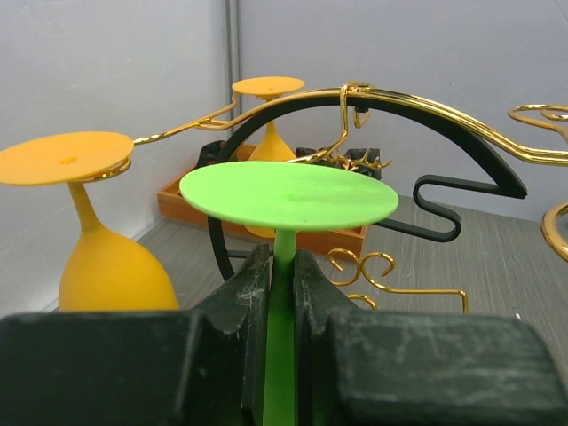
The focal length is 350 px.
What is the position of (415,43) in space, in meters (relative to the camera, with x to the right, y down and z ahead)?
(0.236, -0.308, 0.618)

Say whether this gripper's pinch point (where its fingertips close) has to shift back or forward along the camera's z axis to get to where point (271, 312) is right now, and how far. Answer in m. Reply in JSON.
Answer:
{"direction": "back", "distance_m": 0.031}

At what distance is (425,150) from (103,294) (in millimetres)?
649

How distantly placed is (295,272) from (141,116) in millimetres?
510

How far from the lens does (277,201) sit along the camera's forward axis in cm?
11.5

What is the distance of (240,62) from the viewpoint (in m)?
0.739

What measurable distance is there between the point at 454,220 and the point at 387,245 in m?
0.341

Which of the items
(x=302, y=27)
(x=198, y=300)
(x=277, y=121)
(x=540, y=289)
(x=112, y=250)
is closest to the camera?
(x=112, y=250)

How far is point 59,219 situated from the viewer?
43.7 cm

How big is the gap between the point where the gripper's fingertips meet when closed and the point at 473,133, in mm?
132

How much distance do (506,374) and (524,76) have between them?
0.725 meters

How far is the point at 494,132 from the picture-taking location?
0.624ft

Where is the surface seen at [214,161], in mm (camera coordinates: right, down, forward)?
(-127, -96, 633)

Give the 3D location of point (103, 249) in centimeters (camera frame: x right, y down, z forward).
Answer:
(-12.3, 2.4, 23.4)

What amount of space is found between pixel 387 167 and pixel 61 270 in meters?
0.616

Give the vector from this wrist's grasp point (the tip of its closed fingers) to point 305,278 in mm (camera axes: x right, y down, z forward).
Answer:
(9, 2, -43)

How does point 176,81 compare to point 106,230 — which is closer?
point 106,230

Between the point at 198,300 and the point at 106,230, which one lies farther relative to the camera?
the point at 198,300

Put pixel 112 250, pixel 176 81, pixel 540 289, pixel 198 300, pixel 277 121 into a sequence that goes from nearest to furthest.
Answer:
pixel 112 250 → pixel 198 300 → pixel 540 289 → pixel 176 81 → pixel 277 121

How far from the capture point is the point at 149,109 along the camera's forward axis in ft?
1.809

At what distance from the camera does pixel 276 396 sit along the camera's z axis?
12.0cm

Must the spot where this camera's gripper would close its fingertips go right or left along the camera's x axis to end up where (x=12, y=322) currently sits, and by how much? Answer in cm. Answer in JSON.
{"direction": "left", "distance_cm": 2.4}

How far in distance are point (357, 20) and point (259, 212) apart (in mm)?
650

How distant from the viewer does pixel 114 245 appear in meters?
0.239

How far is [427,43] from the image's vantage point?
0.613 metres

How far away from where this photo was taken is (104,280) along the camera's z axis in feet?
0.759

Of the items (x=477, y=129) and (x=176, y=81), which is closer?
(x=477, y=129)
